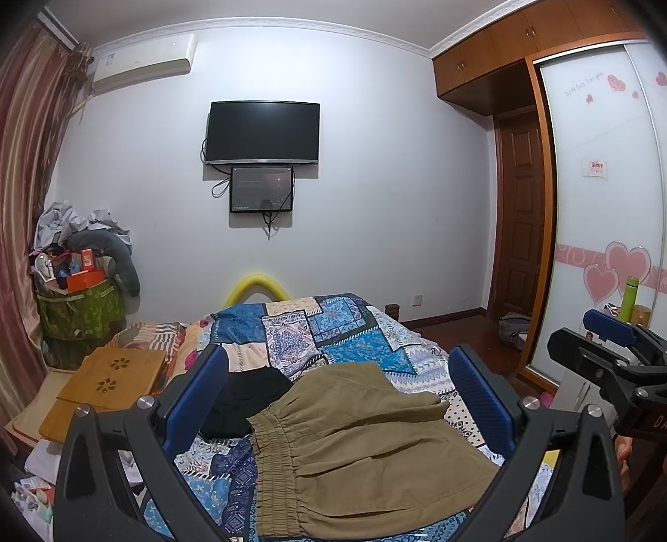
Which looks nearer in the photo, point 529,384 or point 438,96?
point 529,384

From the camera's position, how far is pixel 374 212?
1853mm

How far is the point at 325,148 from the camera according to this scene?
1.652m

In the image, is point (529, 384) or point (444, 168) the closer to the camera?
point (529, 384)

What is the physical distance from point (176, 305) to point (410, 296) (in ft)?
5.839

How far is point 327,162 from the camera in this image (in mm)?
1677

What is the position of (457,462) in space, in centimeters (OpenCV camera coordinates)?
(18.6, 29.1, 28.9)

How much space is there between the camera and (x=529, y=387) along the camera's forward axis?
1144 millimetres

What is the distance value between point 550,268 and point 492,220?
48.77 inches

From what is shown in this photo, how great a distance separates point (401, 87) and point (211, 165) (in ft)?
5.144

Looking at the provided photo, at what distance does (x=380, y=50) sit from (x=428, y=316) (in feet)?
7.716

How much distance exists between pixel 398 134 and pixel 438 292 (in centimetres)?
137.0

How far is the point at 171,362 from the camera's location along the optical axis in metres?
0.819

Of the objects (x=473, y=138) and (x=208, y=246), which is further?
(x=473, y=138)

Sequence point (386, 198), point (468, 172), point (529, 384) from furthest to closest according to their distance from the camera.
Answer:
point (468, 172) → point (386, 198) → point (529, 384)

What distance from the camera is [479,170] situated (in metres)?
2.089

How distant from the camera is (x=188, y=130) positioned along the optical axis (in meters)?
1.356

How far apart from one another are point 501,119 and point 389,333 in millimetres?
2376

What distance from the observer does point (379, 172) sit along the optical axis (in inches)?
70.92

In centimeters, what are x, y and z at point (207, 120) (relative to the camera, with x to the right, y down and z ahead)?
(-83.0, -98.3, 137.8)

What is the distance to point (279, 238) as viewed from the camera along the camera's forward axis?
66.66 inches

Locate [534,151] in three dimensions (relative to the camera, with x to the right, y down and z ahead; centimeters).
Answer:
(168.8, -100.9, 157.9)

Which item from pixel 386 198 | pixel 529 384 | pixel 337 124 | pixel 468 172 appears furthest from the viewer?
pixel 468 172
